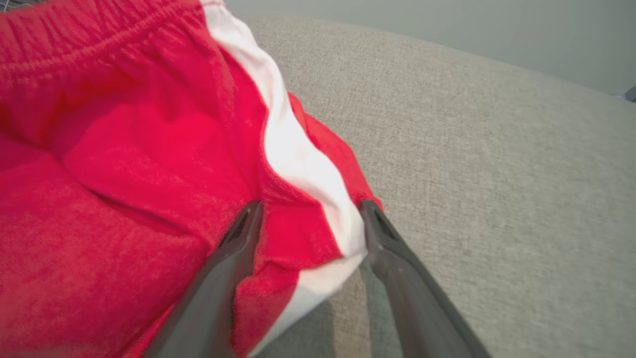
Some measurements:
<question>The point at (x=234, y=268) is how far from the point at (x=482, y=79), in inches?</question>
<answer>~7.8 inches.</answer>
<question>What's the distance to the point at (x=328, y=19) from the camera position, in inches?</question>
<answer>~7.1 inches.</answer>
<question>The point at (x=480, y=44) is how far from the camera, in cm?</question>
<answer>~19.7 centimeters.</answer>
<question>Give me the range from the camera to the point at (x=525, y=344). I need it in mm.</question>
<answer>~95 millimeters.</answer>
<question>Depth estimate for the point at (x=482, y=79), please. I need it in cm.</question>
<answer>~16.7 centimeters.</answer>
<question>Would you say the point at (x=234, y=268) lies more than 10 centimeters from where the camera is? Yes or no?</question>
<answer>No.</answer>
